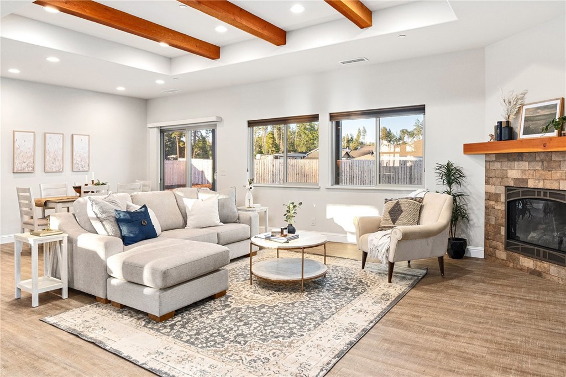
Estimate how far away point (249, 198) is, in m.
5.896
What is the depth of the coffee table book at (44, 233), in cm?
363.2
